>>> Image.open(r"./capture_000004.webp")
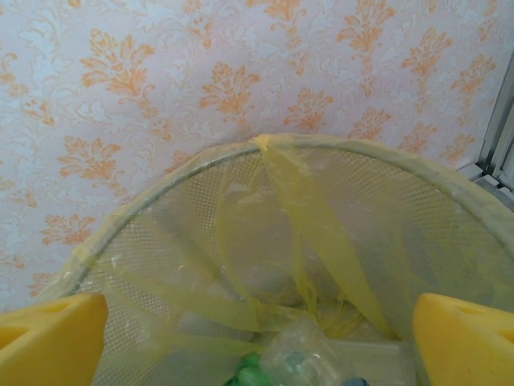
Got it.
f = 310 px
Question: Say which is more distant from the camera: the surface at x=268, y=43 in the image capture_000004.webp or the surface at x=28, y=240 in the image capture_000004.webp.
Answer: The surface at x=28, y=240 in the image capture_000004.webp

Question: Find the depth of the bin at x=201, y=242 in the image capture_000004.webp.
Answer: 27.1 centimeters

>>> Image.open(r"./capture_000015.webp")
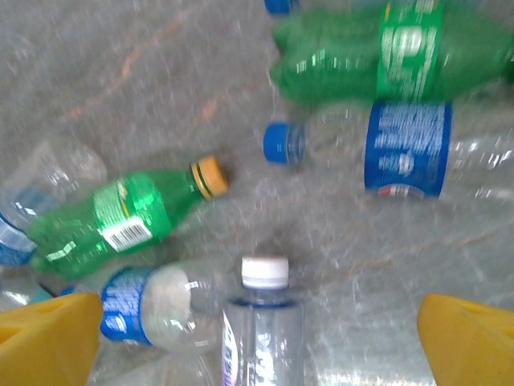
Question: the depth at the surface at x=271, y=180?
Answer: 25.2 centimeters

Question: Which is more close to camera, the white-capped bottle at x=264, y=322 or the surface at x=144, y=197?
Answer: The white-capped bottle at x=264, y=322

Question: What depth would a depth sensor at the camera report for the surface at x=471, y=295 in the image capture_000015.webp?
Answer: 19.7 centimeters

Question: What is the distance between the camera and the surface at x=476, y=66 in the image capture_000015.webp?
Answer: 16.9 centimeters

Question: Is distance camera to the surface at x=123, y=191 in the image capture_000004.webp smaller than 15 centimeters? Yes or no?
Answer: No

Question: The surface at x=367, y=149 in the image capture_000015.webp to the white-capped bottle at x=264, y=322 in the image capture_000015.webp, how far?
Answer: 11.8 centimeters

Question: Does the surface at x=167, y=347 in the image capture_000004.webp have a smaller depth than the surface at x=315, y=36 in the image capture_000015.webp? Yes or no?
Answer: No

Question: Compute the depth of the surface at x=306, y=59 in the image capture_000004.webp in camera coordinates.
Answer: 29.5 centimeters

